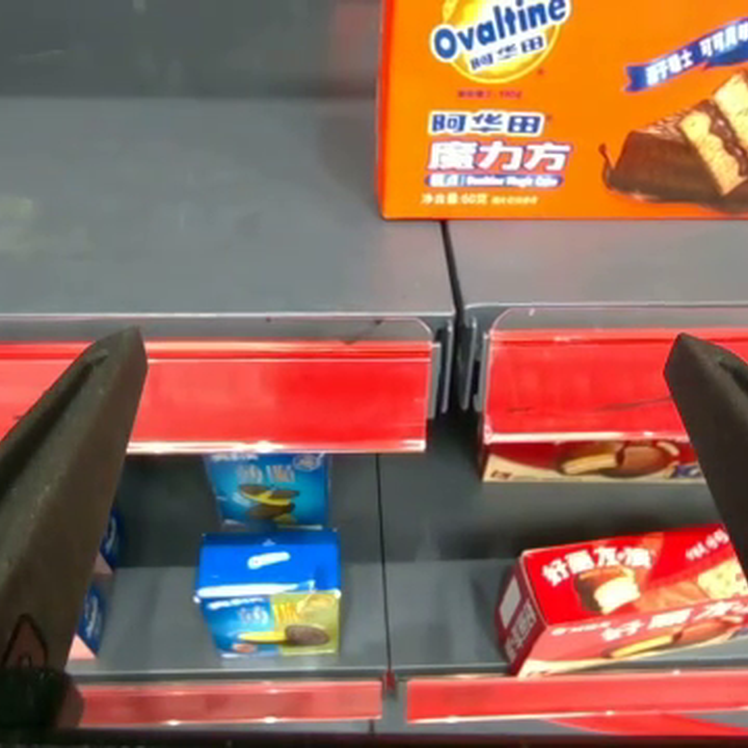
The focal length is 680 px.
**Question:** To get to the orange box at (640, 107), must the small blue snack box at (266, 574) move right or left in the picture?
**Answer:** right

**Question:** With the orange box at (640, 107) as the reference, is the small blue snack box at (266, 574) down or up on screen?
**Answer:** down

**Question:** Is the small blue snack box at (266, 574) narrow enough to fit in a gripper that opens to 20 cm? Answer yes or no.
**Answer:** yes

